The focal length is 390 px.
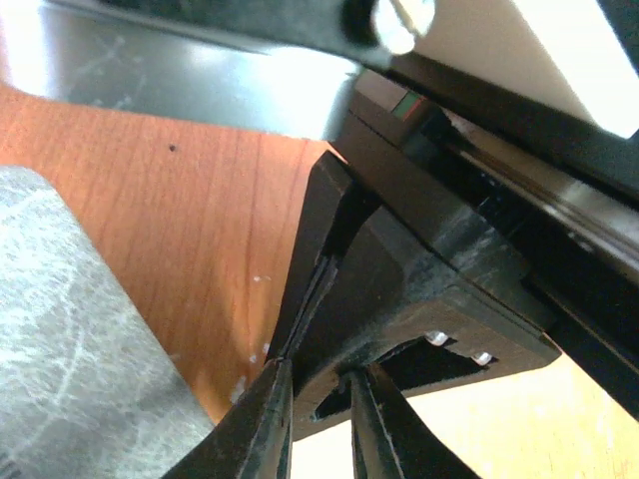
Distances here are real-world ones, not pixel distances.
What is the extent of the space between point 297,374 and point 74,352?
0.05 metres

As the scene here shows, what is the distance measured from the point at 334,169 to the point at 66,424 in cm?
7.3

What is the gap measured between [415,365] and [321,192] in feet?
0.18

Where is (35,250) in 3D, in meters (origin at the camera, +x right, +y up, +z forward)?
(-0.056, -0.002, 0.077)

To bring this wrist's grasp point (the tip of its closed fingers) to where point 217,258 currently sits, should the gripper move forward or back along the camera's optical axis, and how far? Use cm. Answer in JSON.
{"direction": "forward", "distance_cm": 3.9}

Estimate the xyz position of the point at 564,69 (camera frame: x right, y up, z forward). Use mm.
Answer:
(32, 22, 49)

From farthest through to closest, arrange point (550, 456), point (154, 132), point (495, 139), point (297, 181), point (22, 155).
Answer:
point (550, 456), point (297, 181), point (154, 132), point (22, 155), point (495, 139)

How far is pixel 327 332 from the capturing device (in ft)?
0.26

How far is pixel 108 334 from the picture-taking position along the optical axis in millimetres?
79

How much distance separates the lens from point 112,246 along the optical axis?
0.12m

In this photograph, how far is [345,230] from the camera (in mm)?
88

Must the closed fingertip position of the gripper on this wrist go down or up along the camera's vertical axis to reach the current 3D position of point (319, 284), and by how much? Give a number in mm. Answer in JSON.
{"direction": "up", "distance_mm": 24}

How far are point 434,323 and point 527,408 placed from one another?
15.7 centimetres

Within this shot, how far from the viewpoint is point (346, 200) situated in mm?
84

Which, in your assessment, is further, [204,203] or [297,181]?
[297,181]

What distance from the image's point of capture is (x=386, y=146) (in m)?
0.07

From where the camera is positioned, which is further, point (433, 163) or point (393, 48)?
point (433, 163)

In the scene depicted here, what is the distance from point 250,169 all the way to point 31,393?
0.10 meters

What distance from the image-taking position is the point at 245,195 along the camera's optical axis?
147 millimetres

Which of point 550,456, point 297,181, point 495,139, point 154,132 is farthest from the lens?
point 550,456

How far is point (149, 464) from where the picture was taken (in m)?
0.07

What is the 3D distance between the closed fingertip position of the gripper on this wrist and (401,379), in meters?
0.03

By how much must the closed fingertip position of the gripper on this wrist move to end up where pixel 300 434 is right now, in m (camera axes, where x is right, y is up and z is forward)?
(-0.006, -0.022, 0.019)

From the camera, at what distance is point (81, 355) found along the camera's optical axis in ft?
0.25

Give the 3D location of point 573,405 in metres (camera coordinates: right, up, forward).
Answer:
(0.137, -0.088, 0.205)

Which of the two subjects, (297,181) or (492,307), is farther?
(297,181)

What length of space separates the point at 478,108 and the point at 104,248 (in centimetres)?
10.7
